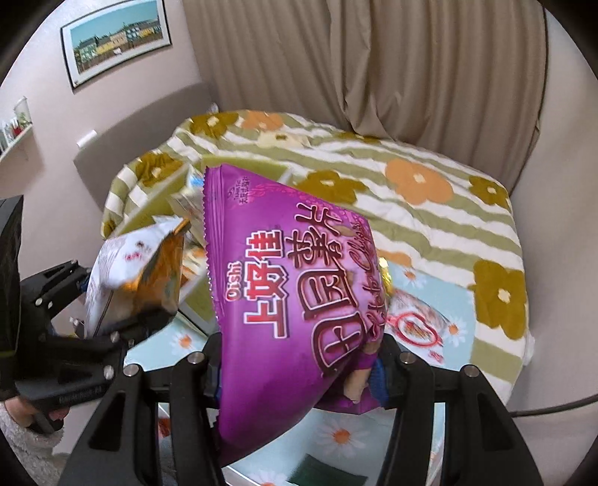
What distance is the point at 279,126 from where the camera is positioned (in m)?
1.154

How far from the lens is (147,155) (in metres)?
0.903

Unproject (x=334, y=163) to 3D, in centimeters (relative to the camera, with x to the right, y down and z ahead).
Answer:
(14.5, -37.1, 88.2)

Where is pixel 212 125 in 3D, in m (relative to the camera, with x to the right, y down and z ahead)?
(-0.492, -0.735, 1.101)

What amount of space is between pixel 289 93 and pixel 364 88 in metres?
0.537

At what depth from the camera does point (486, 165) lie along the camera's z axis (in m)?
0.893

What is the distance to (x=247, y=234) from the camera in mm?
79

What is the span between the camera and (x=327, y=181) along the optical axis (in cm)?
79.6

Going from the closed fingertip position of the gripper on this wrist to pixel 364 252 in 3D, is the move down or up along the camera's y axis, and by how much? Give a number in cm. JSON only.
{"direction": "up", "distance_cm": 3.7}

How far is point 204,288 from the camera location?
270mm

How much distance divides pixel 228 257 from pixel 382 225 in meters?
0.670

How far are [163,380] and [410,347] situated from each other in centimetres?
24.0

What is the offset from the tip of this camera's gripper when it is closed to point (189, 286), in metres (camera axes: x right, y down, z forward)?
(-0.130, 0.002, 0.119)

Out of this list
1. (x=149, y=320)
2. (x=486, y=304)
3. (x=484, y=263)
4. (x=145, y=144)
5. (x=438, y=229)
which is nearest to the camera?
(x=149, y=320)

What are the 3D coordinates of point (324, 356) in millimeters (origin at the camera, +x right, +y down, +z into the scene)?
(8, 31, 66)

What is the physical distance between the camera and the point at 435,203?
2.315ft

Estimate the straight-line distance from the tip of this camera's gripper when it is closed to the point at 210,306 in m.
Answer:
0.212

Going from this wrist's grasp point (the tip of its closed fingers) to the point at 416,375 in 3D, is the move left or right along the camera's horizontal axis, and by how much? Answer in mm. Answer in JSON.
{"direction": "right", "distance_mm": 39}

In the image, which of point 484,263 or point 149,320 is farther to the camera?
point 484,263

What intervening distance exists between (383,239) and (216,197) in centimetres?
62.5

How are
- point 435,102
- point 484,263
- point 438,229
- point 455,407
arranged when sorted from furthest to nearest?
point 435,102
point 438,229
point 484,263
point 455,407

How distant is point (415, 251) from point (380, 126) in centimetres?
76.7

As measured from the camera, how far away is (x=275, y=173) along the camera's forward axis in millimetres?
406

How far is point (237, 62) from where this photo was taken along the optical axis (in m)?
1.082

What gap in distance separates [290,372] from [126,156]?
1.422 meters

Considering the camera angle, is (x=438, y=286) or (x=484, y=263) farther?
(x=484, y=263)

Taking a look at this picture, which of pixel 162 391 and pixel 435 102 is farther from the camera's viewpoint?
pixel 435 102
